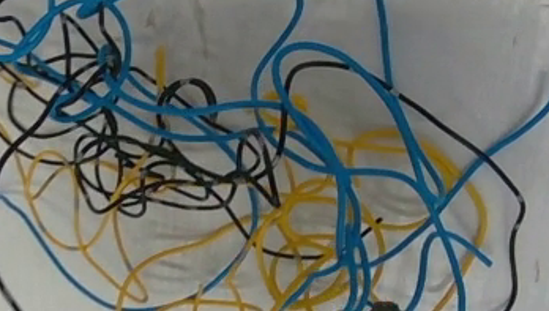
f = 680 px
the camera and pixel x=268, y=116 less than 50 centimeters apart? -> yes
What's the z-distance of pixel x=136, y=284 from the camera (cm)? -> around 24.4 centimeters
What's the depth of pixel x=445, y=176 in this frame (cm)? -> around 21.5 centimeters
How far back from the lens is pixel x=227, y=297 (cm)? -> around 23.8 centimeters
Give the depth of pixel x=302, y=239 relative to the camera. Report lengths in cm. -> around 22.8 centimeters
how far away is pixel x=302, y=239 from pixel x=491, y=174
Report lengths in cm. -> around 6.1 centimeters
